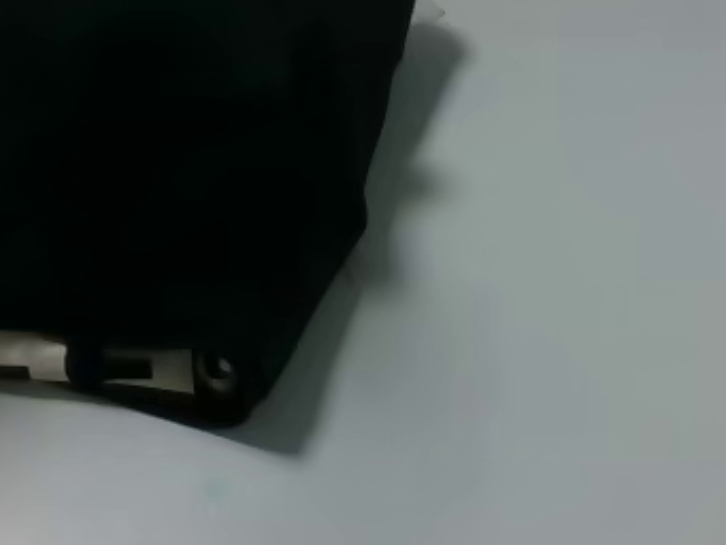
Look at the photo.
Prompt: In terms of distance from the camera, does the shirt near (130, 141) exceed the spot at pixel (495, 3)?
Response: no

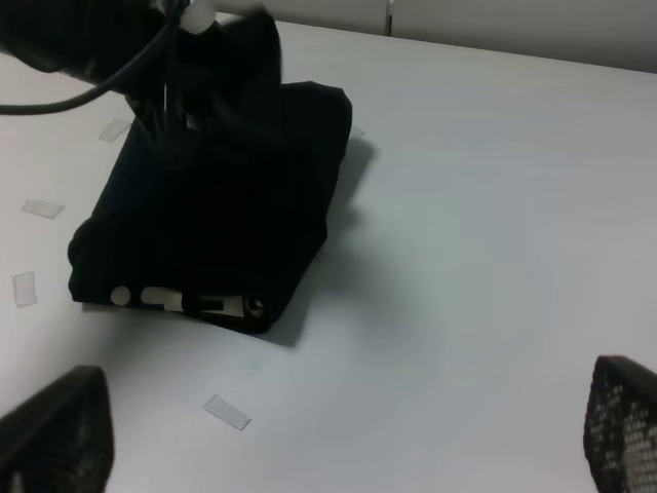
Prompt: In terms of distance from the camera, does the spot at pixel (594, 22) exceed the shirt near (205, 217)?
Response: yes

